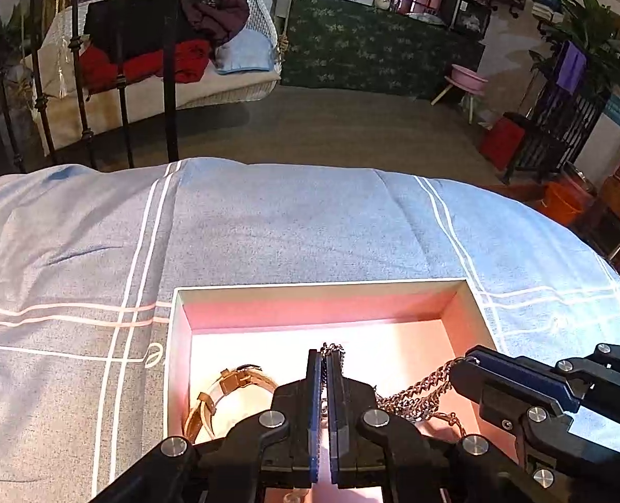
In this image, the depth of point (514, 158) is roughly 151 cm.
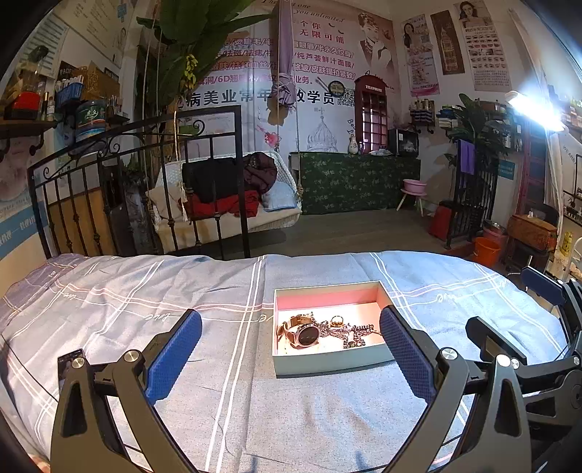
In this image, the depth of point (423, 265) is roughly 52 cm.
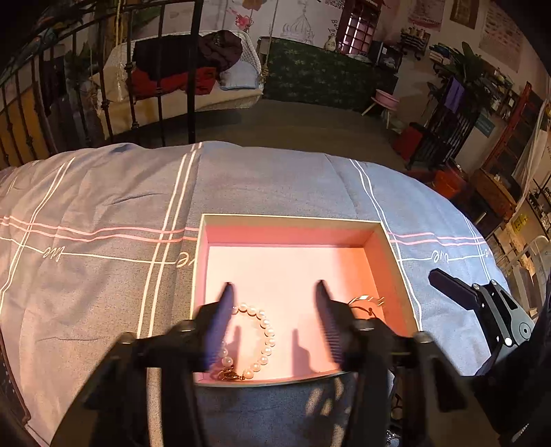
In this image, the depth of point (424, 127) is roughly 148 cm.
